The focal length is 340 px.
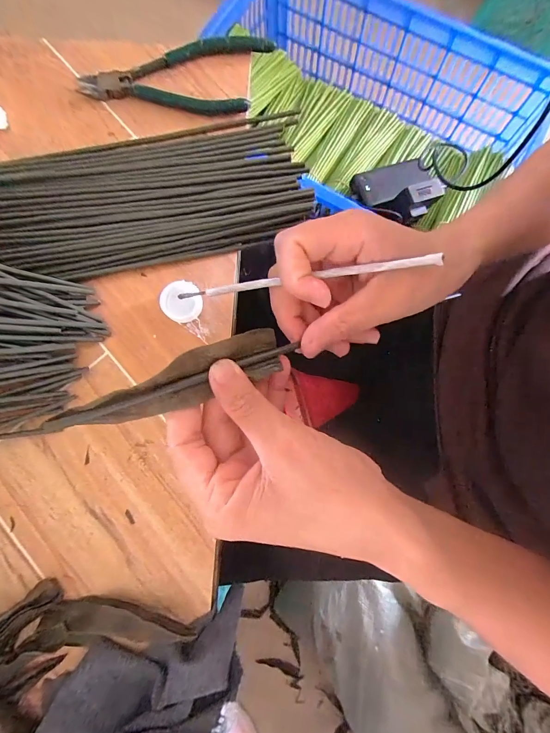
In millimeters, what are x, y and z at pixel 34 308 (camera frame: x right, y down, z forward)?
(-184, -45, 261)

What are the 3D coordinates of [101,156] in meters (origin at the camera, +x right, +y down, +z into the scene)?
(-0.155, -0.188, 0.304)

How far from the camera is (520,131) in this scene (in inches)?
28.51

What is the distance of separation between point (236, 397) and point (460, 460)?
10.39 inches

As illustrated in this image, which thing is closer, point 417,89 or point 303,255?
point 303,255

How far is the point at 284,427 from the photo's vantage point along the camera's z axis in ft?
0.493

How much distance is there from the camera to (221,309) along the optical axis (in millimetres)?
288

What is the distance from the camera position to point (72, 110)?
0.318m

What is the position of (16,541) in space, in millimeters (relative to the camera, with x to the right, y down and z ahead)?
(-196, 133, 258)

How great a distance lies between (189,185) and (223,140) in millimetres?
54

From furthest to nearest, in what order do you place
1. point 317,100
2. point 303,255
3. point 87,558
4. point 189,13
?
point 189,13, point 317,100, point 87,558, point 303,255

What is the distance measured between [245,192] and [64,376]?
8.44 inches

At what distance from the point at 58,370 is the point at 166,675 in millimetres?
230

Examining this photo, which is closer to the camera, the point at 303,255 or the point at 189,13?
the point at 303,255

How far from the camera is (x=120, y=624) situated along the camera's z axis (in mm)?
235

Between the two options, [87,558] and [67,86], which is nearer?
[87,558]

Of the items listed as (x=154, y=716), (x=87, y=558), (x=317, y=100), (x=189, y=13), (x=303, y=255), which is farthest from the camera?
(x=189, y=13)

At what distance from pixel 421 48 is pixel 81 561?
100.9cm

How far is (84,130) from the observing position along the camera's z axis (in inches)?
12.44

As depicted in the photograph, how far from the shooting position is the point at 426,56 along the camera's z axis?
0.700 m

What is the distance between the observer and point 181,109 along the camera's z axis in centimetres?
31.2

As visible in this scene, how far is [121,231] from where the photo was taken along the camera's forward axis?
0.292m
